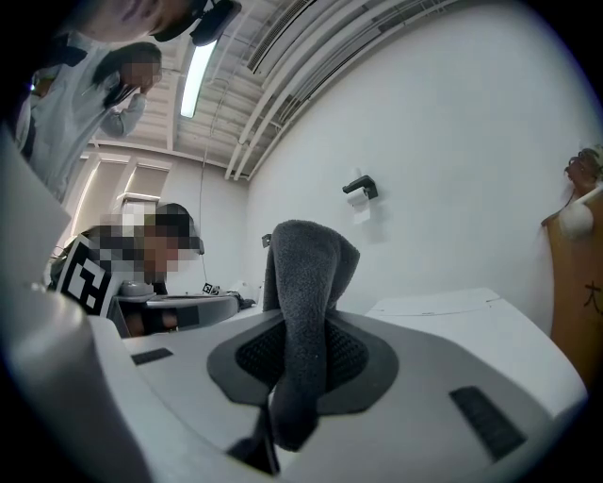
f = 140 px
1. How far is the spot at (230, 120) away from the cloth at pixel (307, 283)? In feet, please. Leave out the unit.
9.2
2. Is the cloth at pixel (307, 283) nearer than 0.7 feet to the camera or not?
yes
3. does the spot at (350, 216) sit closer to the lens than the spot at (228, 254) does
yes
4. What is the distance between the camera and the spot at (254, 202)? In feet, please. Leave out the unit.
7.4
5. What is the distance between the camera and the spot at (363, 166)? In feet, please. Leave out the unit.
2.6
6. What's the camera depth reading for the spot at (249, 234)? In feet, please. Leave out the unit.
7.6
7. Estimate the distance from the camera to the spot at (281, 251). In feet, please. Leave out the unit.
0.3
